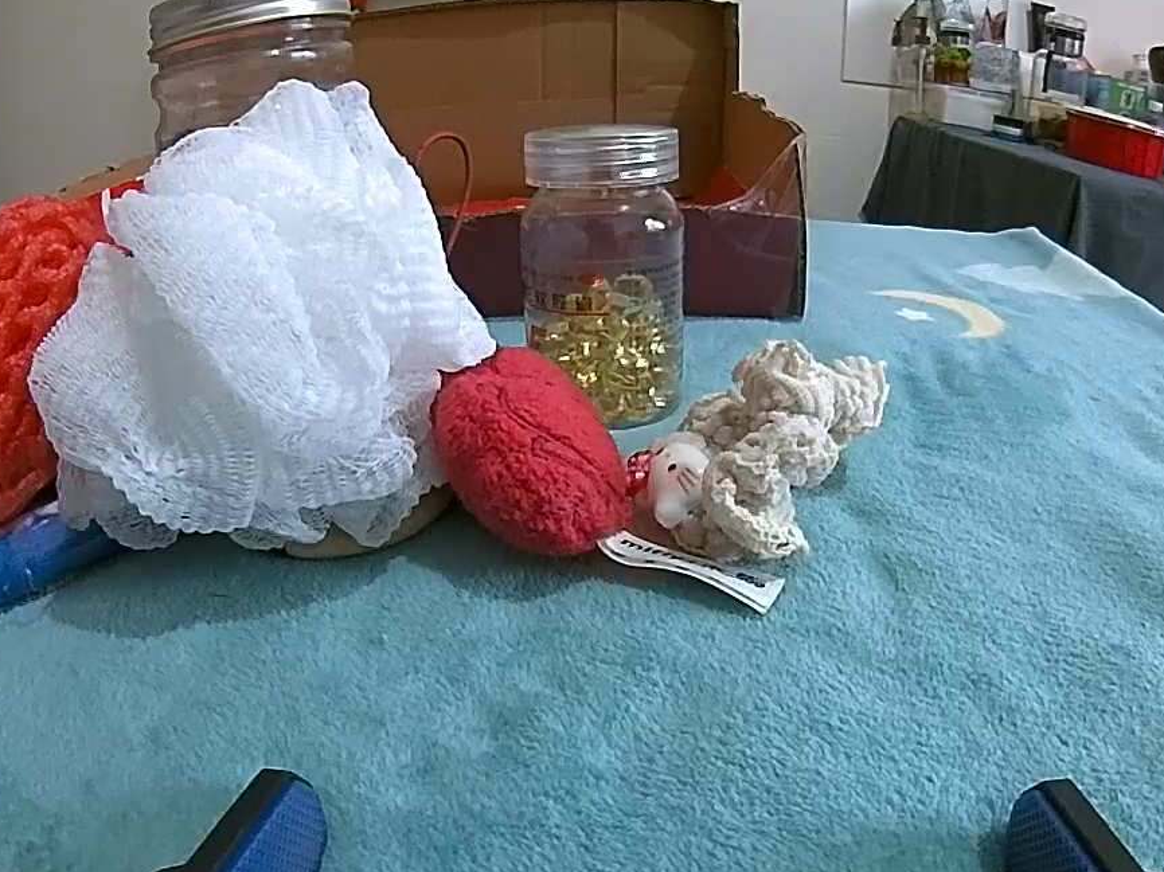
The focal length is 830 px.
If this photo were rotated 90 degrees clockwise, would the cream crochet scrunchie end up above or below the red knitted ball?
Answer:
Below
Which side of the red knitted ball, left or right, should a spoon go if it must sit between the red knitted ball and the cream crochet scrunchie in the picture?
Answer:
Right
